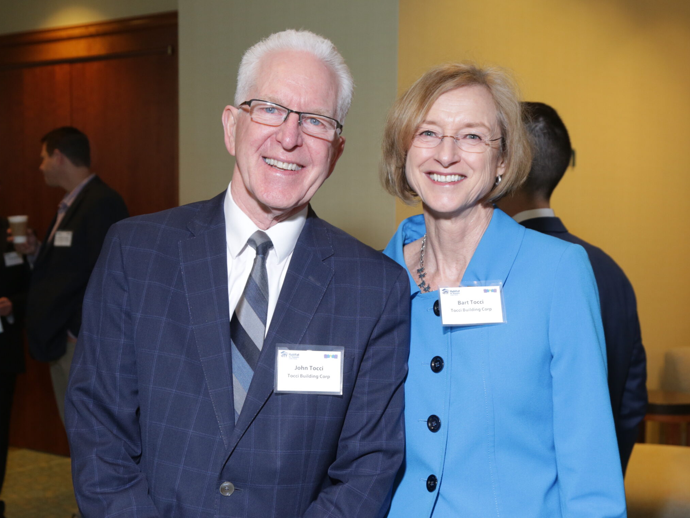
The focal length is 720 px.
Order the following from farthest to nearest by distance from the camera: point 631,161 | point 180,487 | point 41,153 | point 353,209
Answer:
1. point 631,161
2. point 41,153
3. point 353,209
4. point 180,487

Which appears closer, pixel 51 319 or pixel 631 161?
pixel 51 319

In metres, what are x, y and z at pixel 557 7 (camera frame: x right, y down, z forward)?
(1.29, -1.52, 4.35)

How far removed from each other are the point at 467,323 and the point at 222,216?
23.1 inches

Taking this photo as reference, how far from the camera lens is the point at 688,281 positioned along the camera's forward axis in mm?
5865

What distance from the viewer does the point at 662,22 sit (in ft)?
18.0

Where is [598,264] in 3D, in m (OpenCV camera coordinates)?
(0.78, 0.02, 2.21)

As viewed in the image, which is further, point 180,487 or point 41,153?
point 41,153

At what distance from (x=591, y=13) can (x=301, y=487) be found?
4192mm

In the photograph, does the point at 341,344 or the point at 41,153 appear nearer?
the point at 341,344

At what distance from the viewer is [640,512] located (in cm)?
297

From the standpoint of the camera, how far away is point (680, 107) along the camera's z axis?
5.73 m

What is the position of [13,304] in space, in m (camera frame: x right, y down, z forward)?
(-1.83, 0.25, 3.99)

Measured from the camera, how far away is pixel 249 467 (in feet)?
4.62

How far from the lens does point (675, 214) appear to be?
569 cm

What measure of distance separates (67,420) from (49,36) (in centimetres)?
451

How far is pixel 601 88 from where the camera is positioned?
4829 mm

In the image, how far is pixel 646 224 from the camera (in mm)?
5342

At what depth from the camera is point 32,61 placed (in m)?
5.31

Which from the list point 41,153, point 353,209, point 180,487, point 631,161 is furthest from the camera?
point 631,161

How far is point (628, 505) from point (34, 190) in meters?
4.46

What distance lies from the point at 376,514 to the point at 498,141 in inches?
33.8

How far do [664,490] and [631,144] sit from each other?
291 centimetres
